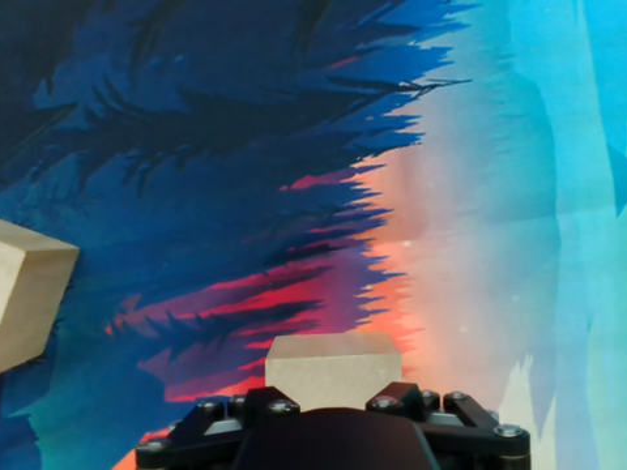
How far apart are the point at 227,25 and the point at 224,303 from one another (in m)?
0.14

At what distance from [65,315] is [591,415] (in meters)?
0.28

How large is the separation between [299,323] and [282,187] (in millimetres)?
72

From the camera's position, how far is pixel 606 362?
0.32 m

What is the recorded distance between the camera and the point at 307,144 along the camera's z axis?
1.022 ft

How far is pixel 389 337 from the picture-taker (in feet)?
0.96

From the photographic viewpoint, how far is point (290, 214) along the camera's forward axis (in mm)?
311

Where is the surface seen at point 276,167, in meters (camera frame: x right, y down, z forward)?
(-0.020, -0.035, 0.311)

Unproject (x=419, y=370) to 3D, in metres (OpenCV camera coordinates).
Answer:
(0.057, 0.073, 0.314)

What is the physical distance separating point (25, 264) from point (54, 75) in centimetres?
11.0

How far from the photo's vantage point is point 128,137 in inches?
12.25

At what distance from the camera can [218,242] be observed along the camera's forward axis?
1.021 feet

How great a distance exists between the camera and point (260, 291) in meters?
0.31

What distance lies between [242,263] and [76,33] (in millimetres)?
145

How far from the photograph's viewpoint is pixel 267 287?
1.022ft

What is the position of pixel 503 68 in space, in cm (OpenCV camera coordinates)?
(10.1, -8.9, 31.3)

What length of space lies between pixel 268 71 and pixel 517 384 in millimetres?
214

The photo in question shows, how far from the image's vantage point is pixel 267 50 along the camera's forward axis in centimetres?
31.2
